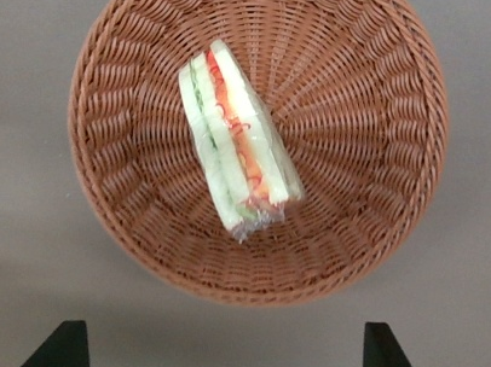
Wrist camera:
[request] Where in the image do you see the round reddish-brown basket, and how far from the camera (in mm)?
[reply] [121, 51], 366 millimetres
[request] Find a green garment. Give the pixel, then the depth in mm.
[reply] I can't tell, because I don't see any green garment.
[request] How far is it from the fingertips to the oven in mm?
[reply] I don't see any oven in this image.
